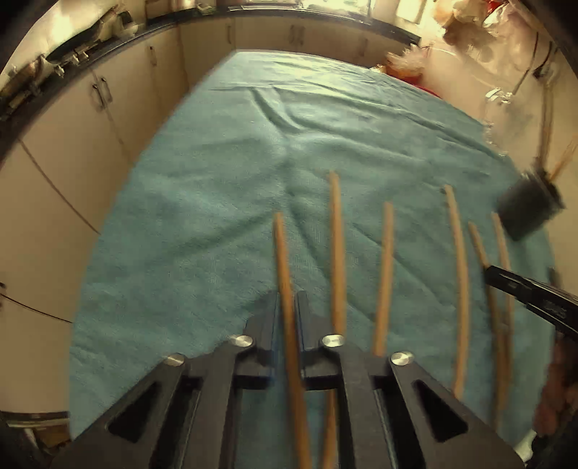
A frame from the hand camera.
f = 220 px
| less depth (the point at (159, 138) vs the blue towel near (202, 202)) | The blue towel near (202, 202) |
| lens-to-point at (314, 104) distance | 9.4 in |
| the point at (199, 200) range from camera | 6.1 in |
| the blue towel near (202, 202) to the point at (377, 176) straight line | 6.0 in |
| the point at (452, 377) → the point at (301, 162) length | 8.6 in |
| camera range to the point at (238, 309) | 4.9 in |
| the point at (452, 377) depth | 4.3 in |
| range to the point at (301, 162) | 7.2 in |
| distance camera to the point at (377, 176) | 7.4 in |
